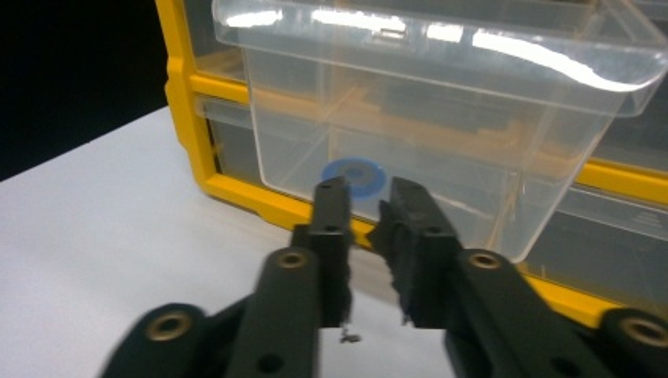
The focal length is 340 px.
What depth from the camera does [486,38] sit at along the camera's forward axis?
0.069 meters

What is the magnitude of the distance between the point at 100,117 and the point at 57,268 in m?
0.242

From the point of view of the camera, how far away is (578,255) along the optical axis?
21.1 centimetres

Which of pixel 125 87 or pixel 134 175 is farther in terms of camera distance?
pixel 125 87

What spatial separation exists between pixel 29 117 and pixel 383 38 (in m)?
0.440

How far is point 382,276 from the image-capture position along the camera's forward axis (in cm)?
26.5

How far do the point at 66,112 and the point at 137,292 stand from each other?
0.902ft

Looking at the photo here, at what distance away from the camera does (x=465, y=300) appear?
6.5 cm

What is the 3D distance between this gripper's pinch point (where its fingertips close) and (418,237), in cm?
3.7

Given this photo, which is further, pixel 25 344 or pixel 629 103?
pixel 25 344

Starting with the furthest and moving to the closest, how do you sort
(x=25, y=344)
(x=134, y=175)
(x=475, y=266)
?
(x=134, y=175) → (x=25, y=344) → (x=475, y=266)

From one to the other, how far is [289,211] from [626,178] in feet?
0.720

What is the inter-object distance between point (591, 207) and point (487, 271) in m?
0.160

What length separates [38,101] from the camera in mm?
366

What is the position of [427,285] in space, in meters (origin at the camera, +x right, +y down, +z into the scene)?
(0.022, 0.022, 0.079)

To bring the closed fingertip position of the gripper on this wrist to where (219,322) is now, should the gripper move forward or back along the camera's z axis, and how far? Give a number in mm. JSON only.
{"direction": "back", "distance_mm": 49}

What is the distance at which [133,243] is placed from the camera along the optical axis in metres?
0.282

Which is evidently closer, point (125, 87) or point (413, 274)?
point (413, 274)

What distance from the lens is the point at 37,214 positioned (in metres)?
0.302

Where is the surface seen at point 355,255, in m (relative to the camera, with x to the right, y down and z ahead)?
(0.019, 0.054, 0.280)

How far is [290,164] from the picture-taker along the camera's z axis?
0.469ft

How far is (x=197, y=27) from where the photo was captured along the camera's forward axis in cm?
24.1

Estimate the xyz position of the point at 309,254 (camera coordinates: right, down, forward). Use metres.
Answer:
(-0.005, 0.014, 0.073)

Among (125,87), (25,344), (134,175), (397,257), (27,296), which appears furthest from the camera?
(125,87)

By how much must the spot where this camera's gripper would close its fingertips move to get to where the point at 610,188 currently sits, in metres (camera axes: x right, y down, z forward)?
(0.136, -0.009, 0.065)

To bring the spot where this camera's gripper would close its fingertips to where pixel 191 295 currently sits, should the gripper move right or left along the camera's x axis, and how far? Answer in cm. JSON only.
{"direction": "left", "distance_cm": 11.0}
